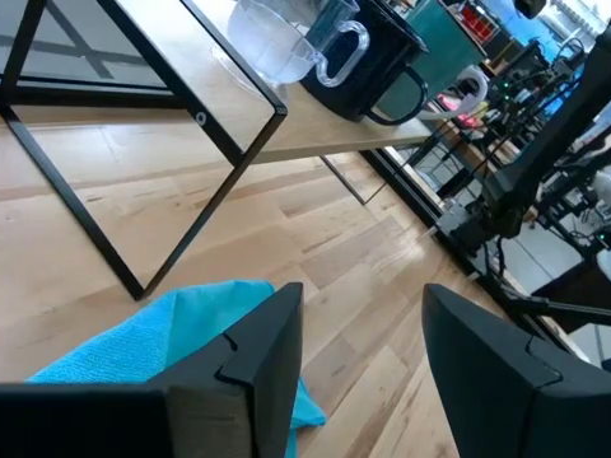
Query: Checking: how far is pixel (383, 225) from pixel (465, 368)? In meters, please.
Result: around 0.576 m
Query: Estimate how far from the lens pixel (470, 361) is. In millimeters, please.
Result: around 76 mm
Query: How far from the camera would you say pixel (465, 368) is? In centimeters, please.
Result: around 7.8 cm
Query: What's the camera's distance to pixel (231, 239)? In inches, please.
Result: around 16.1 in
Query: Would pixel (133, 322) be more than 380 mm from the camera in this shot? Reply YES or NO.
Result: NO
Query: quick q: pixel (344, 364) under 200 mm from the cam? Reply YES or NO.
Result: NO
